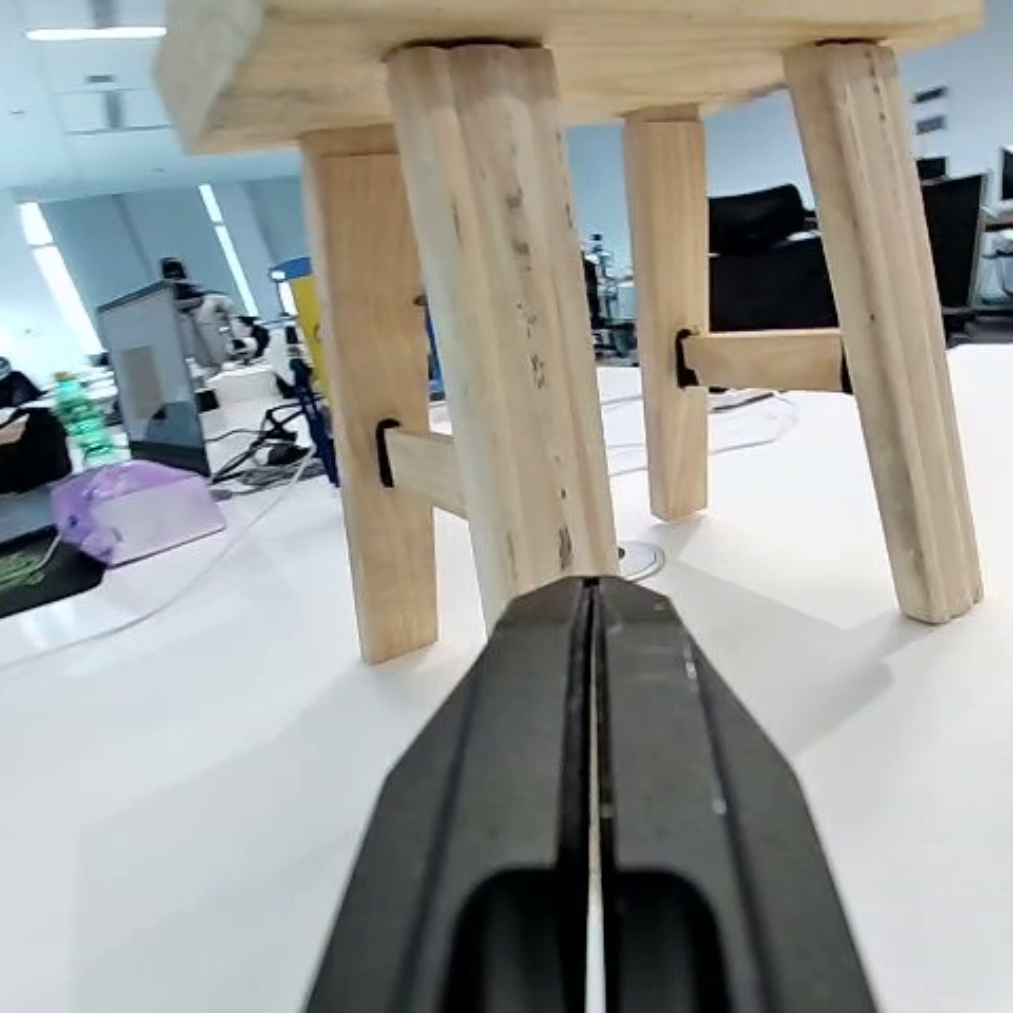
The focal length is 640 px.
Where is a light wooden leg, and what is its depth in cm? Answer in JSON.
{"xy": [845, 85], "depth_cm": 21.2}
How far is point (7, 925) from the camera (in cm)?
20.2
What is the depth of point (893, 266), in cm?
23.1
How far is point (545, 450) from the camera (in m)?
0.170
